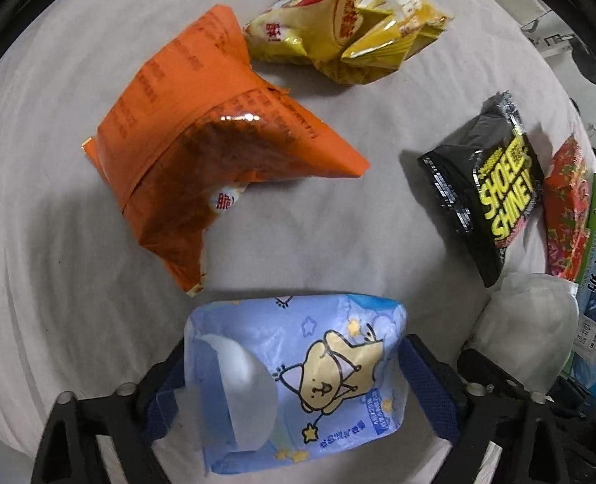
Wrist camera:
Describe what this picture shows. A gripper's dark jaws are around a soft blue pack with a cartoon animal on it, above a pale cloth scattered with colourful packets.
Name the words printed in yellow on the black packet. SHOE SHINE
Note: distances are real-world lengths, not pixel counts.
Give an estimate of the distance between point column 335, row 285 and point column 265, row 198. 0.044 m
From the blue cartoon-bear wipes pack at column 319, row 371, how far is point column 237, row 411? 0.033 m
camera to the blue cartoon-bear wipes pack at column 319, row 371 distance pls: 0.084 m
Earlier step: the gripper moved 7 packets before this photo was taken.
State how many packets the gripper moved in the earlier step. 7 packets
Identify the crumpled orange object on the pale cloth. It is a crumpled orange plastic packet or wrapper.
